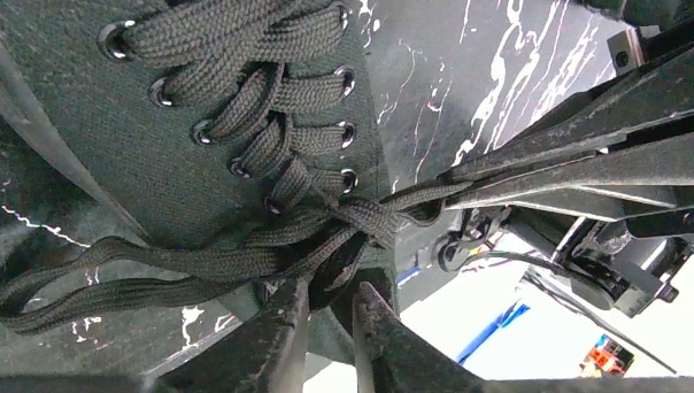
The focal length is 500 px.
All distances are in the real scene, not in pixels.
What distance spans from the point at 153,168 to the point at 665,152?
13.7cm

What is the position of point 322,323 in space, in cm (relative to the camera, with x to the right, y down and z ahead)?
(-1.0, 5.1, 19.9)

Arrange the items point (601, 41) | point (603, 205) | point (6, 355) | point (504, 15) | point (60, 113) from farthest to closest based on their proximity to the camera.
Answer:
point (601, 41)
point (504, 15)
point (603, 205)
point (6, 355)
point (60, 113)

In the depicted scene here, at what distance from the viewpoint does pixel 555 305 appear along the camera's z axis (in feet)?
2.79

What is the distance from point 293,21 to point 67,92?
0.159 feet

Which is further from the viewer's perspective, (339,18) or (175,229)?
(175,229)

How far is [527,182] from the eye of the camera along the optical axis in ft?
0.50

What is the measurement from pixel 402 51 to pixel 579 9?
19.0 cm

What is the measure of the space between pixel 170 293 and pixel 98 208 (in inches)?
1.43

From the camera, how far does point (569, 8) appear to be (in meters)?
0.33

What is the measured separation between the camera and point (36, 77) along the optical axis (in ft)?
0.31

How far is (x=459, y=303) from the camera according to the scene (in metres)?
0.58

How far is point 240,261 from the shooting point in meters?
0.14

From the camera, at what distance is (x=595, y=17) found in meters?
0.38

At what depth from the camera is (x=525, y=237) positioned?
0.46 meters

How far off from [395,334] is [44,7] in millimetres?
85

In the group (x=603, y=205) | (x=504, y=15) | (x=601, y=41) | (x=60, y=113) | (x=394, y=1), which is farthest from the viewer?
(x=601, y=41)

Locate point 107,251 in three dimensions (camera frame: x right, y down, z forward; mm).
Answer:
(-71, 16, 145)

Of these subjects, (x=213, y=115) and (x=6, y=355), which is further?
(x=6, y=355)

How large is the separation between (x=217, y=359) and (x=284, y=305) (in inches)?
1.27

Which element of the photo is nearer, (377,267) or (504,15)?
(377,267)

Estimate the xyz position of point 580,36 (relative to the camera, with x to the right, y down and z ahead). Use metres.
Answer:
(0.173, -0.118, 0.375)

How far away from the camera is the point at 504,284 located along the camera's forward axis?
726 millimetres
